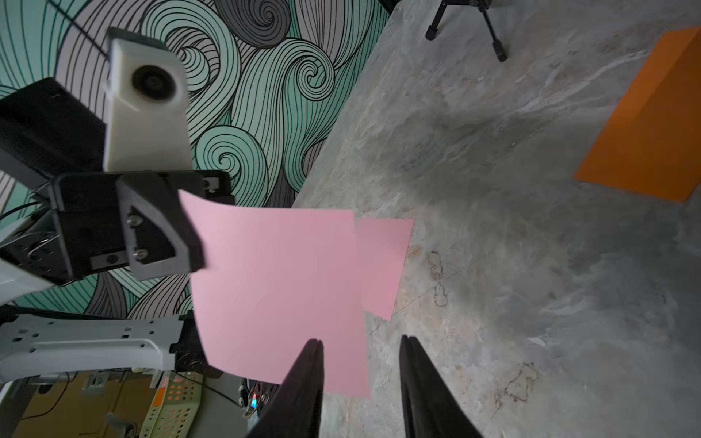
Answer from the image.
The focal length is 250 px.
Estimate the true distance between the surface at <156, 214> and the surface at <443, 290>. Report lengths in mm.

about 237 millimeters

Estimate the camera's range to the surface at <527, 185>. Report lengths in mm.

about 219 millimeters

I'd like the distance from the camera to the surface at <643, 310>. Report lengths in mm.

about 146 millimeters

